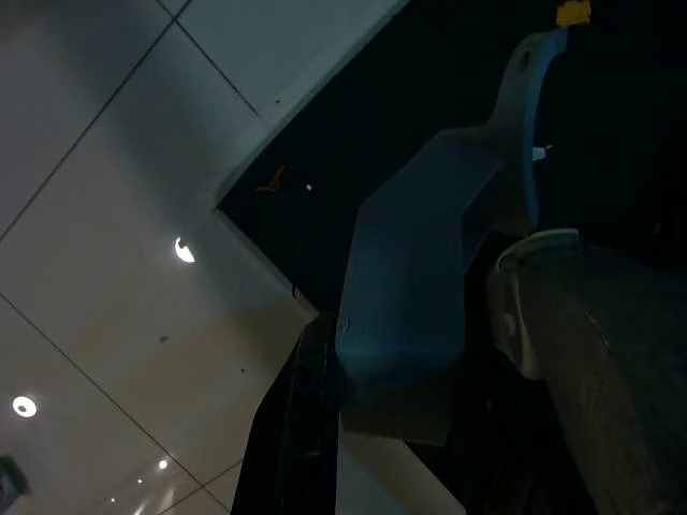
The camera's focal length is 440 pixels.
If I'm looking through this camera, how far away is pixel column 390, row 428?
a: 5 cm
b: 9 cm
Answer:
b
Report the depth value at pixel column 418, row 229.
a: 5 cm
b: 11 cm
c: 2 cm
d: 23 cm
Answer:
b
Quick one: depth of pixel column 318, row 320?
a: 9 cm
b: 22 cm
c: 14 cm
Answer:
a
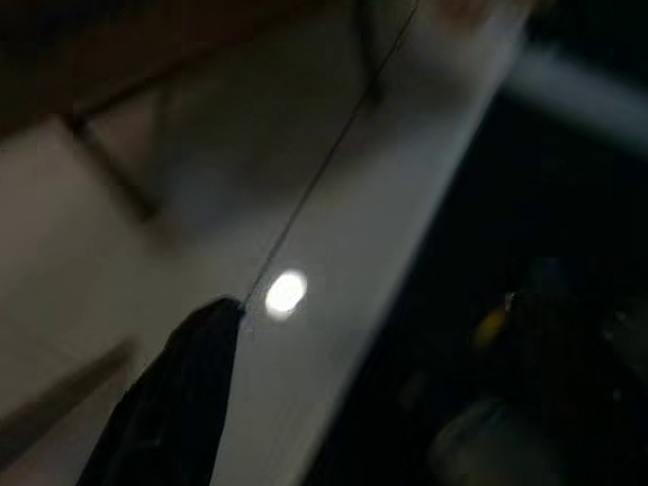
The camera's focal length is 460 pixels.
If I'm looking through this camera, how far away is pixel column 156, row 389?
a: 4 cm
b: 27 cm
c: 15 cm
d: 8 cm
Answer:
d
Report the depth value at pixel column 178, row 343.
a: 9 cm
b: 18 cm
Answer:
a
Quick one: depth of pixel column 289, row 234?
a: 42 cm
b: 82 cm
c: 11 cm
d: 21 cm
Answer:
b
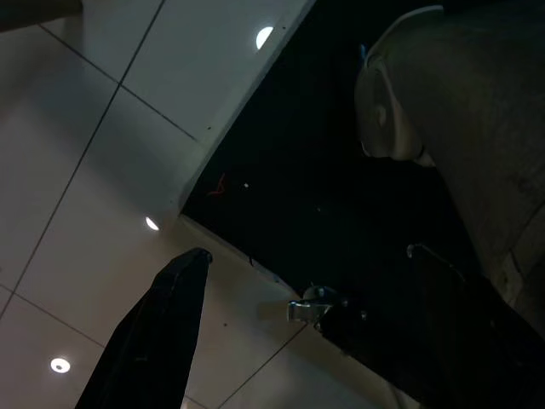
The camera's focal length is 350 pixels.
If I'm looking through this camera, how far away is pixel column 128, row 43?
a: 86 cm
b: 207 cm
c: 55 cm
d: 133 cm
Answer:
c
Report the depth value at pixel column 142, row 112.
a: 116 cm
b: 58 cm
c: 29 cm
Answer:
b
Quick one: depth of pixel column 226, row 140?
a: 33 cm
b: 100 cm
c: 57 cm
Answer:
c
